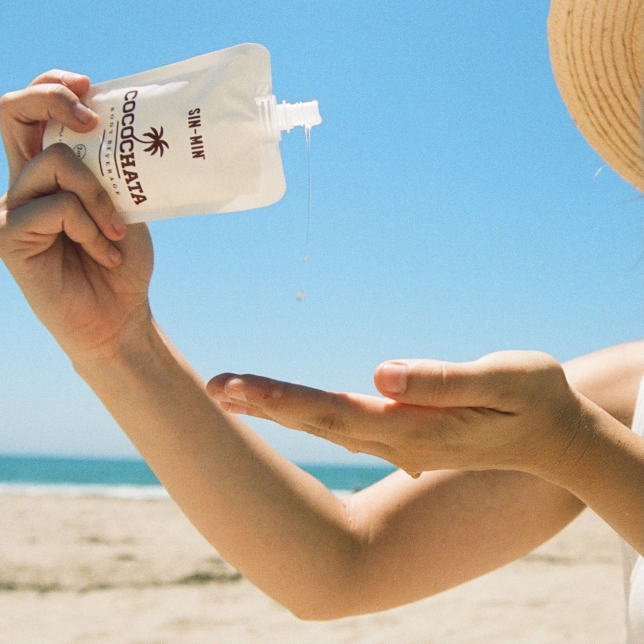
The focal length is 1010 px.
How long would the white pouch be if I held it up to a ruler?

In the real world, the longest dimension of the white pouch is about 6 inches.

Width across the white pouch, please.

The white pouch is approximately 3 inches in width.

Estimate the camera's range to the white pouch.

The distance between the lens and the white pouch is 20 inches.

